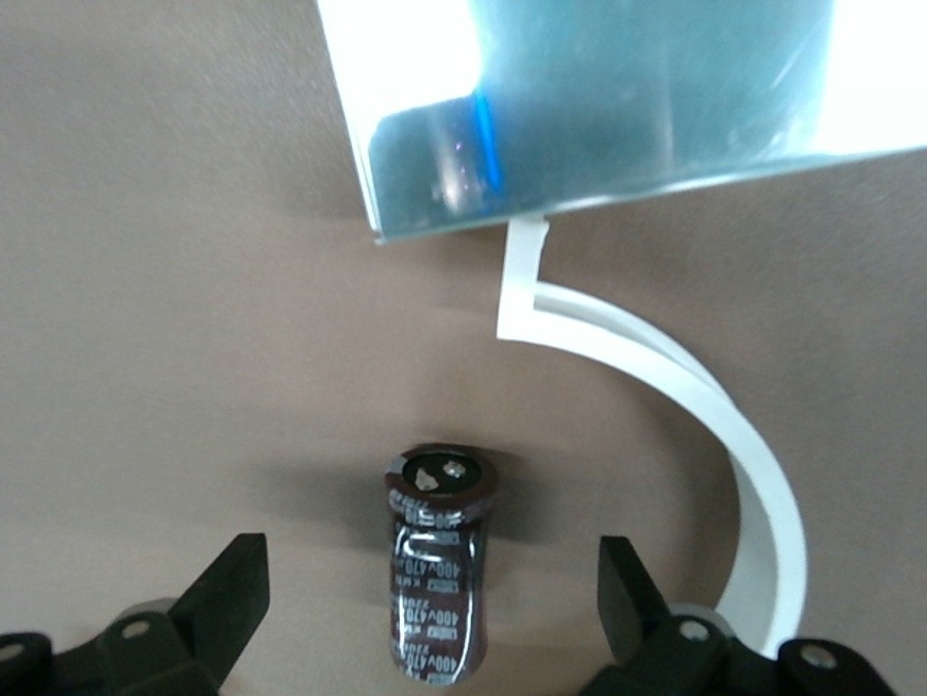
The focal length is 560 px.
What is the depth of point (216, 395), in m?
0.163
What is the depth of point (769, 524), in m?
0.134
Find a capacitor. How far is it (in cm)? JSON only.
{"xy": [436, 561], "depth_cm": 14.3}
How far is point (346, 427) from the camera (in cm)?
16.3
